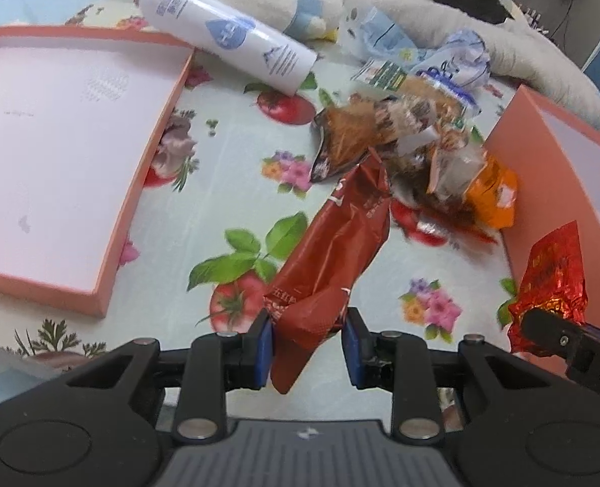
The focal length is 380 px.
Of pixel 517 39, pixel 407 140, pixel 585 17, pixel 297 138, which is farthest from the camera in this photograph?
pixel 585 17

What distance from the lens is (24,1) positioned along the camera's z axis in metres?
0.441

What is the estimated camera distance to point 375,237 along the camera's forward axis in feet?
0.583

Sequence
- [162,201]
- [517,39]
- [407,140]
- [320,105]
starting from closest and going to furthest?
[162,201], [407,140], [320,105], [517,39]

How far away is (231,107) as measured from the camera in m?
0.377

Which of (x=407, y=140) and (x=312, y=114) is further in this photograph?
(x=312, y=114)

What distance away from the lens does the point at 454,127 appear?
0.391m

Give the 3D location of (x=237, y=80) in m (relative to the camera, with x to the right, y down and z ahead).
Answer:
(-0.075, -0.190, 0.409)

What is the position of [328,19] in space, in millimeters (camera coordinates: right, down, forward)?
(39, -312, 461)

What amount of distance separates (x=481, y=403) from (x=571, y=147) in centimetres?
52.0

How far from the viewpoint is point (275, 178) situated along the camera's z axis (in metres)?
0.331

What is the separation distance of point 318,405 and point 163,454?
184 mm

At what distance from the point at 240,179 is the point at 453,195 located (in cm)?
19.4

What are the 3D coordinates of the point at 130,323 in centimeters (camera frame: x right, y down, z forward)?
(-10.8, 5.1, 22.0)

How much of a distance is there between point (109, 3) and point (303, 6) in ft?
1.095

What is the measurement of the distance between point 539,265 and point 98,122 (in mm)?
391

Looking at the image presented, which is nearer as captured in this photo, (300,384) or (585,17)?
(300,384)

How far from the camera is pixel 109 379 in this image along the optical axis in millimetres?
81

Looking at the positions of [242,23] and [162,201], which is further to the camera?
[242,23]

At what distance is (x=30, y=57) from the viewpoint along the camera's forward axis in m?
0.345

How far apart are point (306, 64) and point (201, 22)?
4.85 inches

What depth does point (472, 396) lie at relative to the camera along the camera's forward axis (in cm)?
7.7

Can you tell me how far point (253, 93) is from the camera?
40.1cm
